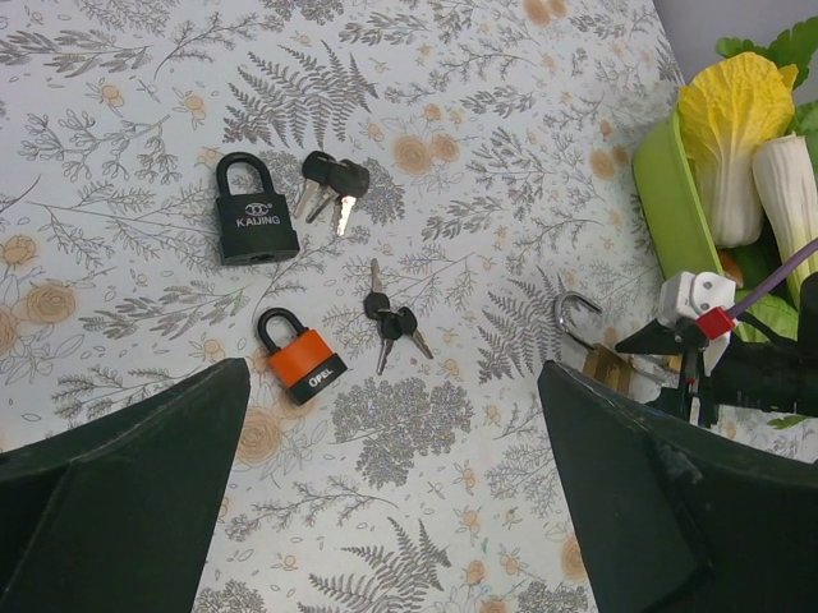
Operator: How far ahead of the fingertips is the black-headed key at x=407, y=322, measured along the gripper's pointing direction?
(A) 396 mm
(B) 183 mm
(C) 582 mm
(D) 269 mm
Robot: B
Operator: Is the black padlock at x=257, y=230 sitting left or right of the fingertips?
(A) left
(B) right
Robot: A
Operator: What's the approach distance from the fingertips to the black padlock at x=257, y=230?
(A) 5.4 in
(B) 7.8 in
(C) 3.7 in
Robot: B
